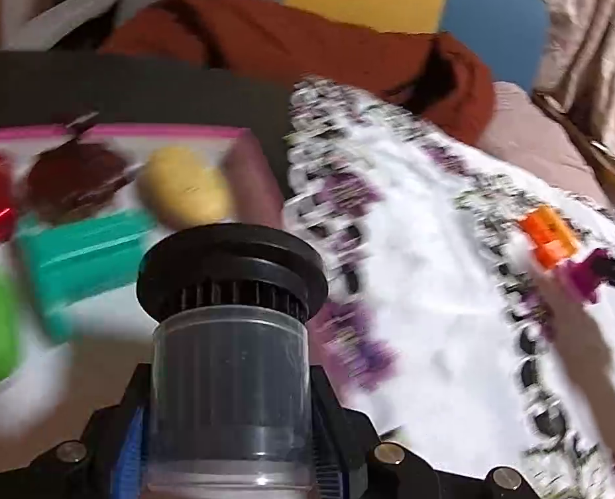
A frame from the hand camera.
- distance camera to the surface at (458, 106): 0.710 metres
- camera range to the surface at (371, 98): 0.486 metres
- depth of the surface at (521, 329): 0.279 metres
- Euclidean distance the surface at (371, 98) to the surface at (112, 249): 0.408 metres
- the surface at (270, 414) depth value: 0.086 metres
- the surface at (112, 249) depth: 0.169 metres
